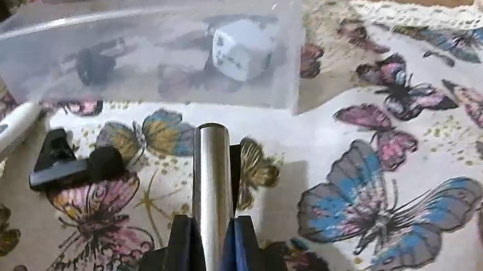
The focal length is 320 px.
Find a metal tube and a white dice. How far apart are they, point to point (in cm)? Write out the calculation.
Metal tube: at (211, 220), depth ≈ 11.4 cm
White dice: at (244, 53), depth ≈ 18.5 cm
Offset in the image plane ≈ 8.5 cm
Depth offset = 18.5 − 11.4 = 7.1 cm
Distance = √(offset in the image plane² + depth offset²) = √(8.5² + 7.1²) = 11.1 cm
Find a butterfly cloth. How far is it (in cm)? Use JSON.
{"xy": [399, 168], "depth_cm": 15.6}
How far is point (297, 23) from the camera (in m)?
0.162
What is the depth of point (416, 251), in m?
0.104
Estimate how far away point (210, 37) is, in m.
0.182
